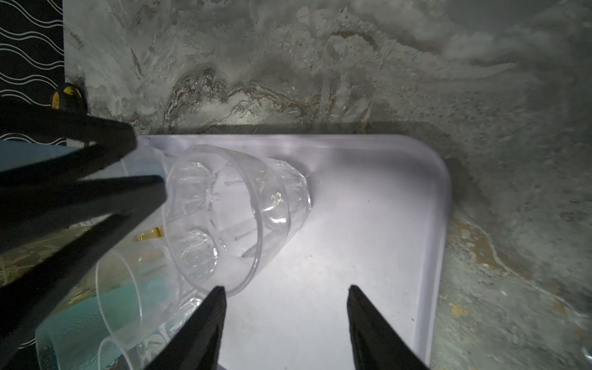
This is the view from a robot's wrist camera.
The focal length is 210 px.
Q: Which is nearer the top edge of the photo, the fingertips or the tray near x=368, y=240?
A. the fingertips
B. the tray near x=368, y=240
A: B
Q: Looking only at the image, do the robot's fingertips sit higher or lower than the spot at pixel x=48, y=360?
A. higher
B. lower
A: A
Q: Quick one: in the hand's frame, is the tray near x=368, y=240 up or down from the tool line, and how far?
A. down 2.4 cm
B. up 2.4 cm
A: A
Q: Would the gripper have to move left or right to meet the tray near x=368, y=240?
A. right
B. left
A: A
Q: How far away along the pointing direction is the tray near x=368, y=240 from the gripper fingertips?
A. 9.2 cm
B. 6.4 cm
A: B
